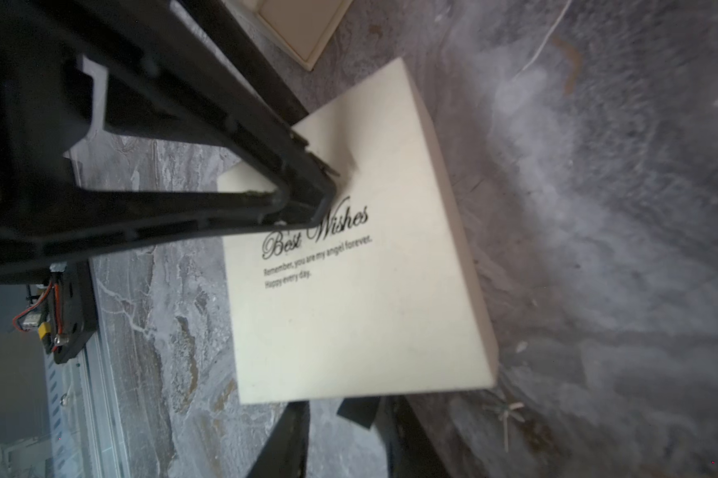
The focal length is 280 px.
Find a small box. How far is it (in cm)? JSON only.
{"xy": [358, 310], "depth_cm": 7.5}
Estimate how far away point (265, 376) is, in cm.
8.9
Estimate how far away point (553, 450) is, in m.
0.079
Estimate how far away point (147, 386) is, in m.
0.188
